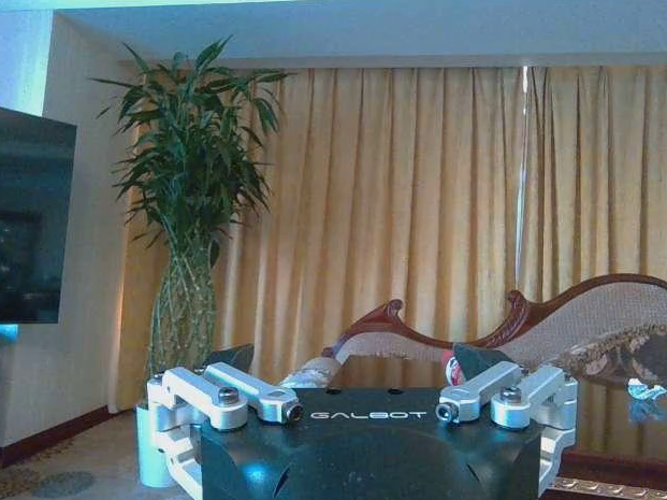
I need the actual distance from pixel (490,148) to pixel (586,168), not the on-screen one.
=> Just about 1.9 ft.
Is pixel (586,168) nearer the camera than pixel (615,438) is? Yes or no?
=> No.
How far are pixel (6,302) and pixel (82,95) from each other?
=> They're about 4.1 ft apart.
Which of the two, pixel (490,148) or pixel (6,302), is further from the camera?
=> Pixel (490,148), I'd say.
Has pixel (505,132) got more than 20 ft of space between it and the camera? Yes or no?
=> No.
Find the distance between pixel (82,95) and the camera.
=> The camera is 7.8 ft from pixel (82,95).
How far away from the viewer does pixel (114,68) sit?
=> The camera is 8.7 ft from pixel (114,68).
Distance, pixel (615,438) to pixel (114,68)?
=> About 10.0 ft, straight-line.
